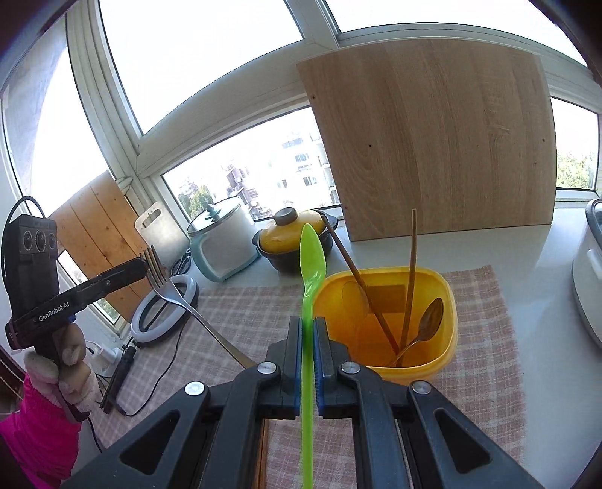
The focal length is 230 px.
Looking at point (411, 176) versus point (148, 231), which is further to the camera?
point (148, 231)

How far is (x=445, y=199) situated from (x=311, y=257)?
412mm

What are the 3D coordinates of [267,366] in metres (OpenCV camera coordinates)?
(-0.013, 0.039, 0.079)

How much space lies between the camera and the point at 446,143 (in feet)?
1.11

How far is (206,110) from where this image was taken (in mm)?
453

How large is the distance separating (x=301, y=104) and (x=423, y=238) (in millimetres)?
401

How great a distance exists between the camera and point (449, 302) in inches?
7.08

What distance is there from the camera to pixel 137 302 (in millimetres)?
600

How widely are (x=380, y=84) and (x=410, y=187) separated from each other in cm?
21.4

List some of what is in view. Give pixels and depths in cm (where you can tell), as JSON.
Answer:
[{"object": "yellow tub", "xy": [448, 301], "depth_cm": 18.4}, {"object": "long glossy green plastic spoon", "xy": [310, 260], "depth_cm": 13.7}, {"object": "thin metal fork", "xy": [166, 291]}, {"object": "metal spoon", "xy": [429, 324], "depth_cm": 21.1}]

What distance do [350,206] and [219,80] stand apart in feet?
1.44

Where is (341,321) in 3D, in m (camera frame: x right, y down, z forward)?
(0.049, 0.075, 0.280)

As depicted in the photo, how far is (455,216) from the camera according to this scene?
413 mm

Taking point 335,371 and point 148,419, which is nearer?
point 148,419

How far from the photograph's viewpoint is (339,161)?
43.0 cm

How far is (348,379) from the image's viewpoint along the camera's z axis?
0.242 ft

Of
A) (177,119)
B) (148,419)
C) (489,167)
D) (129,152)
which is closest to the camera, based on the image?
(148,419)

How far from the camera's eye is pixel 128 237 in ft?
1.94
